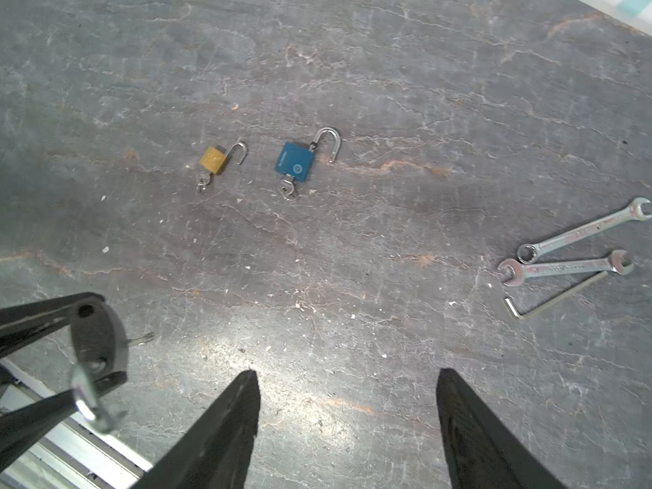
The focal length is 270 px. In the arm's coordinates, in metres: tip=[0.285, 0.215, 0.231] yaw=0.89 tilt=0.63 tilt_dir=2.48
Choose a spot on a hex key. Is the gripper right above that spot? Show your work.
Hex key: at (558, 297)
Going straight down, the gripper lands at: (348, 314)
Gap right in the picture ≈ 0.236 m
Gap up in the picture ≈ 0.017 m
Picture right, in the arm's axes = (cos(yaw), sin(yaw)) = (cos(0.89), sin(0.89)) = (0.629, 0.777)
Picture up, in the arm's axes = (-sin(yaw), cos(yaw)) = (-0.777, 0.629)
Move = gap right × picture right + gap up × picture up = 0.236 × (0.629, 0.777) + 0.017 × (-0.777, 0.629) = (0.135, 0.194) m
New position = tip + move = (0.285, 0.215) + (0.135, 0.194) = (0.420, 0.409) m
Distance to move = √(0.135² + 0.194²) = 0.236 m
Lined up (within 0.02 m)? 0.236 ≥ 0.02, so no
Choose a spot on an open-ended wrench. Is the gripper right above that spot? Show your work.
Open-ended wrench: at (565, 267)
Going straight down, the gripper lands at: (348, 314)
Gap right in the picture ≈ 0.247 m
Gap up in the picture ≈ 0.048 m
Picture right, in the arm's axes = (cos(yaw), sin(yaw)) = (cos(0.89), sin(0.89)) = (0.629, 0.777)
Picture up, in the arm's axes = (-sin(yaw), cos(yaw)) = (-0.777, 0.629)
Move = gap right × picture right + gap up × picture up = 0.247 × (0.629, 0.777) + 0.048 × (-0.777, 0.629) = (0.118, 0.222) m
New position = tip + move = (0.285, 0.215) + (0.118, 0.222) = (0.403, 0.437) m
Distance to move = √(0.118² + 0.222²) = 0.251 m
Lined up (within 0.02 m)? 0.251 ≥ 0.02, so no
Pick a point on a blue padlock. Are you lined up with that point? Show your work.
Blue padlock: at (294, 161)
Going straight down, the gripper lands at: (348, 314)
Gap right in the picture ≈ -0.061 m
Gap up in the picture ≈ 0.164 m
Picture right, in the arm's axes = (cos(yaw), sin(yaw)) = (cos(0.89), sin(0.89)) = (0.629, 0.777)
Picture up, in the arm's axes = (-sin(yaw), cos(yaw)) = (-0.777, 0.629)
Move = gap right × picture right + gap up × picture up = -0.061 × (0.629, 0.777) + 0.164 × (-0.777, 0.629) = (-0.166, 0.056) m
New position = tip + move = (0.285, 0.215) + (-0.166, 0.056) = (0.119, 0.271) m
Distance to move = √((-0.166)² + 0.056²) = 0.175 m
Lined up (within 0.02 m)? 0.175 ≥ 0.02, so no
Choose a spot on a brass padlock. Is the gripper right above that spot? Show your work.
Brass padlock: at (213, 159)
Going straight down, the gripper lands at: (348, 314)
Gap right in the picture ≈ -0.160 m
Gap up in the picture ≈ 0.170 m
Picture right, in the arm's axes = (cos(yaw), sin(yaw)) = (cos(0.89), sin(0.89)) = (0.629, 0.777)
Picture up, in the arm's axes = (-sin(yaw), cos(yaw)) = (-0.777, 0.629)
Move = gap right × picture right + gap up × picture up = -0.160 × (0.629, 0.777) + 0.170 × (-0.777, 0.629) = (-0.233, -0.017) m
New position = tip + move = (0.285, 0.215) + (-0.233, -0.017) = (0.052, 0.198) m
Distance to move = √((-0.233)² + (-0.017)²) = 0.234 m
Lined up (within 0.02 m)? 0.234 ≥ 0.02, so no
